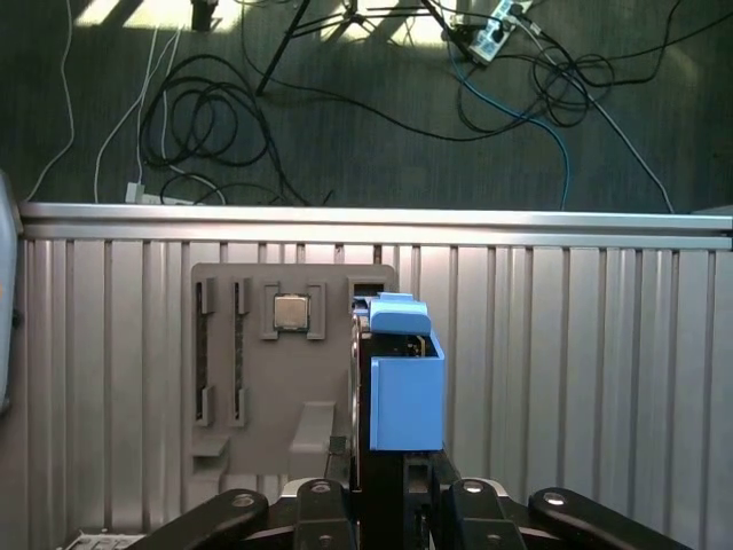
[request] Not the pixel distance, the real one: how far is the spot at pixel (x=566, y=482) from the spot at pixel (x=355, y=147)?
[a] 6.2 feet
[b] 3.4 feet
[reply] [b]
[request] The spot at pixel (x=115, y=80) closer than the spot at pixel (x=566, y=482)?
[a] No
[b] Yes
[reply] [a]
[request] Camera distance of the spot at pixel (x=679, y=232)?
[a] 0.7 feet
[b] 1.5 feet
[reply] [b]
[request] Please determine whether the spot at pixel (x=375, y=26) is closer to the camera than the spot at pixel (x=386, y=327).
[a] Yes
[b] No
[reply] [b]
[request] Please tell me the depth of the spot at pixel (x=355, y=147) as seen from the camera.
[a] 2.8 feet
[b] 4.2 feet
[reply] [b]
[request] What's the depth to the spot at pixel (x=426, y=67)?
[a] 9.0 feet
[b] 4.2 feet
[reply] [b]
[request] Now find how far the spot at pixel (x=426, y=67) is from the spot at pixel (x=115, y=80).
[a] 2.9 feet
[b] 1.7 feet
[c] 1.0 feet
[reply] [a]
